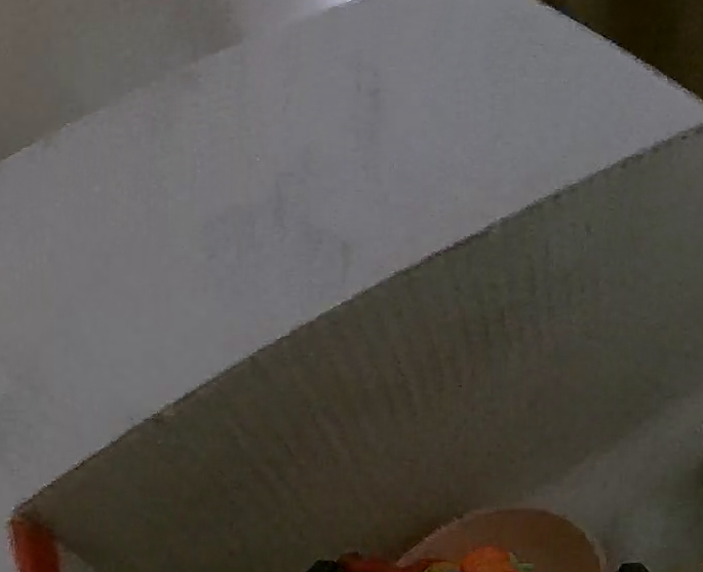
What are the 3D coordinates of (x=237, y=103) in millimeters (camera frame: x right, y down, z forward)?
(-62, -97, 400)

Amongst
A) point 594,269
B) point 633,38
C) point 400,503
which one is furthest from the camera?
point 633,38

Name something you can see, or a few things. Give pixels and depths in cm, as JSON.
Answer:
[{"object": "box", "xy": [692, 284], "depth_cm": 19.0}]

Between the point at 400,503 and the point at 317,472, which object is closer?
the point at 317,472

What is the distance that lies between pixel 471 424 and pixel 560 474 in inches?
2.03

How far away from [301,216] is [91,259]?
10.3cm

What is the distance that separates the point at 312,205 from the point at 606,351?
0.562 feet

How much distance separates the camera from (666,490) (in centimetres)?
20.6

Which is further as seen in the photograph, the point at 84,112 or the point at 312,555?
the point at 84,112

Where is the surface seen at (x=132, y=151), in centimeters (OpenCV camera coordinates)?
(-11.7, -7.3, 39.7)

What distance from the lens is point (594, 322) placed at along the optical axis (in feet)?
0.597

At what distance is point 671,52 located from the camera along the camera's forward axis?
1.576m

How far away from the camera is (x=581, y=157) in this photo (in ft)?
1.026

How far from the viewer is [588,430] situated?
0.211m

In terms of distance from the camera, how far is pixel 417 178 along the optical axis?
12.89 inches

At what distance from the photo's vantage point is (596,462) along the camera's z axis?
0.219m

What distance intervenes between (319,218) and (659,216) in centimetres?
18.0

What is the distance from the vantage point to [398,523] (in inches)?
7.78
